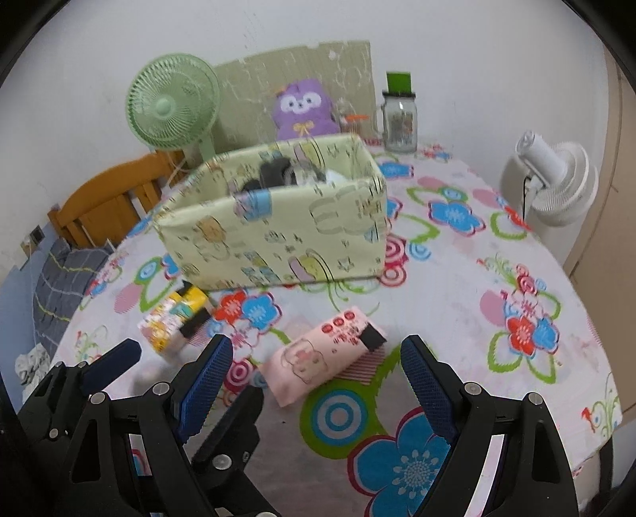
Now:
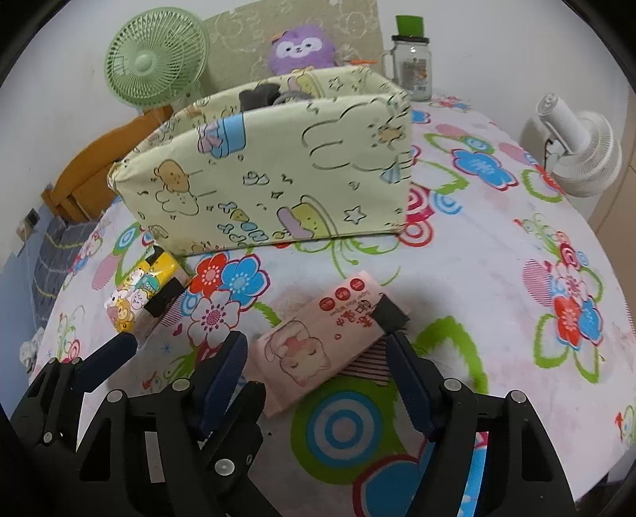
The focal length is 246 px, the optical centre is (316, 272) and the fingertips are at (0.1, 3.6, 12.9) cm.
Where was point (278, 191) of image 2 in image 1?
[290, 246]
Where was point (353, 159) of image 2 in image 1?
[344, 225]
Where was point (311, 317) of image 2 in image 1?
[315, 337]
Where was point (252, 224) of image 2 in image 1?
[268, 269]
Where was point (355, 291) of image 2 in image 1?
[348, 320]
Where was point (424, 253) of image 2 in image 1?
[398, 291]
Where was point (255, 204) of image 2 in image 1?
[272, 254]
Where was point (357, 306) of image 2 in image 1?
[349, 330]
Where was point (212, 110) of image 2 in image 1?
[229, 166]
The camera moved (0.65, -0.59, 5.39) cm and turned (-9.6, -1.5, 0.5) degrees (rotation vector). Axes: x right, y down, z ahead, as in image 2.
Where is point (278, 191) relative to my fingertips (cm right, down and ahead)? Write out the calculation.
Match in image 1: (290, 246)
Lens distortion: too large to triangulate
Depth ≈ 13.3 cm
Right of the camera ≈ -2.1 cm
Down from the camera ≈ -4.6 cm
From the fingertips = (right, down, depth) - fingertips = (-2.1, -4.6, 13.3) - (0.1, 3.6, 12.9) = (-2.2, -8.2, 0.4) cm
Between the fingers? no
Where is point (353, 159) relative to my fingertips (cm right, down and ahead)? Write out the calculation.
Match in image 1: (344, 225)
Lens distortion: too large to triangulate
Depth ≈ 11.5 cm
Right of the camera ≈ 1.9 cm
Down from the camera ≈ -5.8 cm
From the fingertips = (right, down, depth) - fingertips = (1.9, -5.8, 11.5) - (0.1, 3.6, 12.9) = (1.8, -9.4, -1.4) cm
Between the fingers? no
